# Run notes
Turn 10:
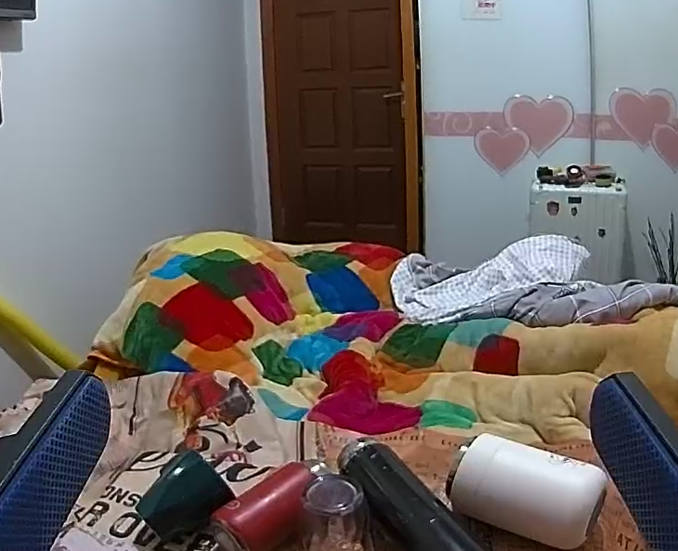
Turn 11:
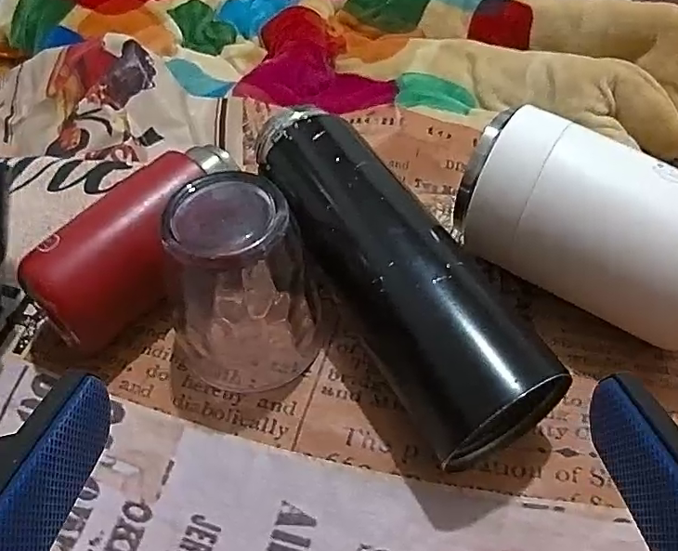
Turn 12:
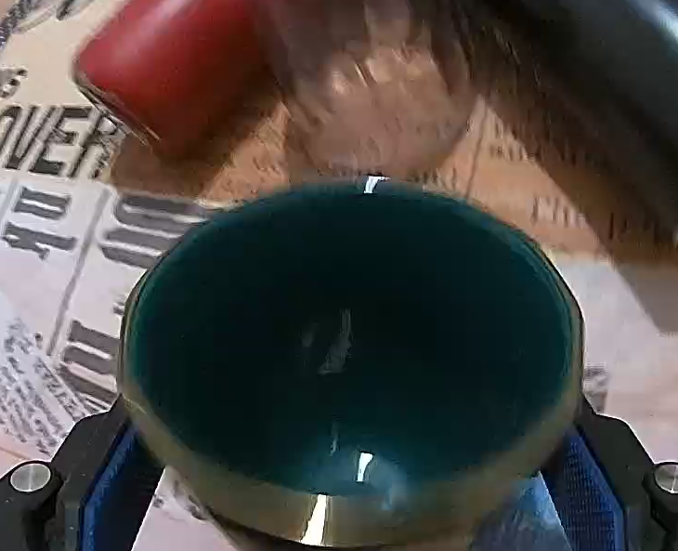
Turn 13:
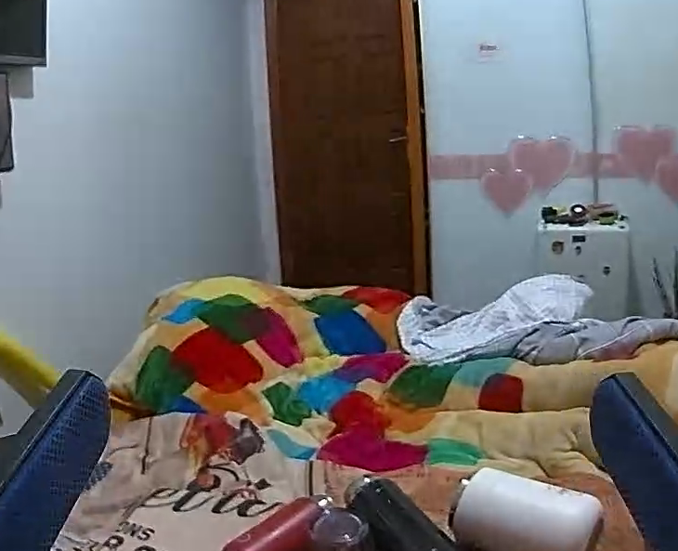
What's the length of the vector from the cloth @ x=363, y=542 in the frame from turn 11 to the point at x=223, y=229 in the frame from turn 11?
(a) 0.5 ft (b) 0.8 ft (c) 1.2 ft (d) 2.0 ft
(a)

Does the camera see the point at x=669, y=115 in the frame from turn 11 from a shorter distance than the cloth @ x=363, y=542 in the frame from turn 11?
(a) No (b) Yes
(a)

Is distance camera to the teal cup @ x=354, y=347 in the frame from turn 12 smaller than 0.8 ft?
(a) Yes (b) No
(a)

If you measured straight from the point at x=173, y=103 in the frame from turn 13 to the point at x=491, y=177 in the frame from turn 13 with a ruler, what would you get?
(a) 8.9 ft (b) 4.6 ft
(b)

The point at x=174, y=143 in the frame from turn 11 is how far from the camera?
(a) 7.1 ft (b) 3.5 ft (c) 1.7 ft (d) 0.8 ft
(c)

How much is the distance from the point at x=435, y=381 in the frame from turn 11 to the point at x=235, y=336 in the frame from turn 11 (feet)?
0.3 ft

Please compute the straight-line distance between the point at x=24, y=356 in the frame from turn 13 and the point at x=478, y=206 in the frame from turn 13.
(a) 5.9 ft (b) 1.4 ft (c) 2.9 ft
(a)

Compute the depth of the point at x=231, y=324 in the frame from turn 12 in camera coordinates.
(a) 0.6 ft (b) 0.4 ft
(b)

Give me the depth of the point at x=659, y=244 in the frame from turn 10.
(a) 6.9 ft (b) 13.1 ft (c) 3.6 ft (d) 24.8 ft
(a)

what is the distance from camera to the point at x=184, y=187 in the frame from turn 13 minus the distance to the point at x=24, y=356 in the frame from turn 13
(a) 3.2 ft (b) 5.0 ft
(a)

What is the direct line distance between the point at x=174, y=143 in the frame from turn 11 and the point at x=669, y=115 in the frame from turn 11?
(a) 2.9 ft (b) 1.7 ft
(b)

